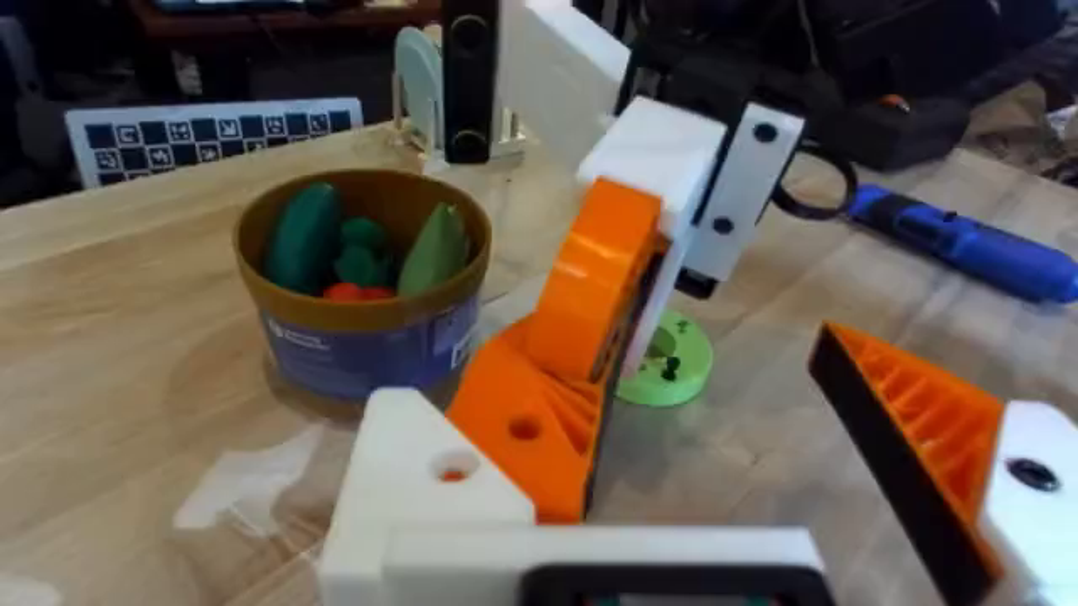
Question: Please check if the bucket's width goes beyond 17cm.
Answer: nope

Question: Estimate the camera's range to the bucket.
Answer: 29.7cm

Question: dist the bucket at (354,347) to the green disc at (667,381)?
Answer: 19.3cm

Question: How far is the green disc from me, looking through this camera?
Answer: 38.3cm

